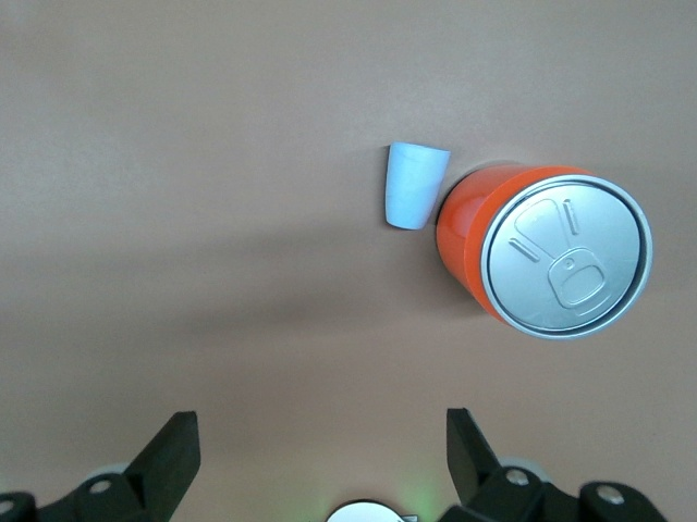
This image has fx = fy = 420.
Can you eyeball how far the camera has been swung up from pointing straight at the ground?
13°
